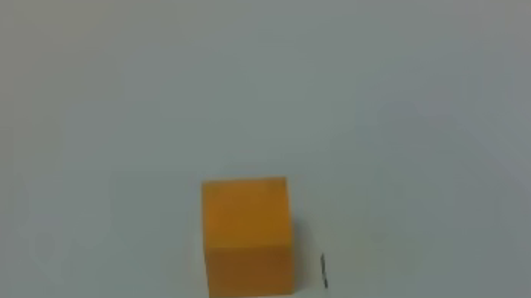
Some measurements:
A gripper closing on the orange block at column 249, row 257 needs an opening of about 39 millimetres.
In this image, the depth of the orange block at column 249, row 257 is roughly 409 millimetres.
